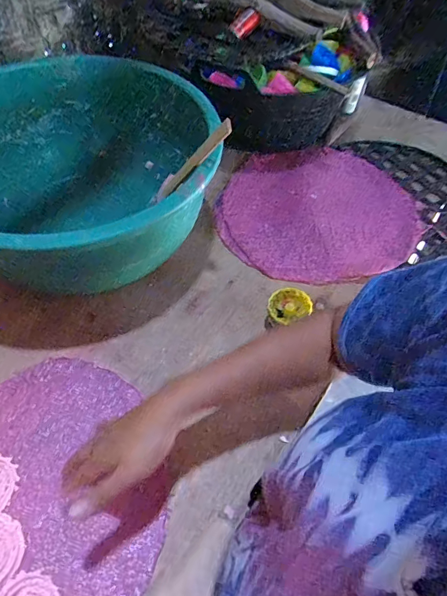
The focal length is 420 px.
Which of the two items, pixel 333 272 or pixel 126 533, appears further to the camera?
pixel 333 272

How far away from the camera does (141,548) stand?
0.464 m

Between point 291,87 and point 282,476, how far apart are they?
0.645 meters

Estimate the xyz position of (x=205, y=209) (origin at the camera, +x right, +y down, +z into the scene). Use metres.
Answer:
(-0.035, -0.166, 0.790)

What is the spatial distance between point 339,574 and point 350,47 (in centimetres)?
84.1

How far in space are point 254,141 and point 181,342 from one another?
532mm

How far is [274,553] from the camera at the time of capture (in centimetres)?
31.4

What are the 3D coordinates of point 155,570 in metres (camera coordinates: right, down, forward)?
(-0.073, 0.294, 0.451)

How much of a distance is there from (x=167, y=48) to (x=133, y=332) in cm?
64.1

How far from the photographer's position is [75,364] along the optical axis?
588 millimetres

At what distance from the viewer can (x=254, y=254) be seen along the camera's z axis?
73.3cm

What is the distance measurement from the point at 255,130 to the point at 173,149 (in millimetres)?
210

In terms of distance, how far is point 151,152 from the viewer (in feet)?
2.566

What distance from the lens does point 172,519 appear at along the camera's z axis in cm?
48.0

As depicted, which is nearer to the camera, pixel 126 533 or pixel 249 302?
pixel 126 533

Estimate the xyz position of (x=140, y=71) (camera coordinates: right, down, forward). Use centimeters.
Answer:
(-13.9, -38.1, 70.4)

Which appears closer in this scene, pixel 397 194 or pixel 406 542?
pixel 406 542

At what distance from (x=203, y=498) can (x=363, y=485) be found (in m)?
0.270

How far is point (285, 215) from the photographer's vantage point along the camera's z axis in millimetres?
765

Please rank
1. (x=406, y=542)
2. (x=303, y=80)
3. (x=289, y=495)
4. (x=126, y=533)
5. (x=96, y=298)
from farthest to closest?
(x=303, y=80) > (x=96, y=298) > (x=126, y=533) > (x=289, y=495) > (x=406, y=542)

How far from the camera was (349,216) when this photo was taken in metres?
0.764

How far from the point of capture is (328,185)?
31.73 inches

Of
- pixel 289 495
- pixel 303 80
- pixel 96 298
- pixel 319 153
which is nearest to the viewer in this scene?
pixel 289 495
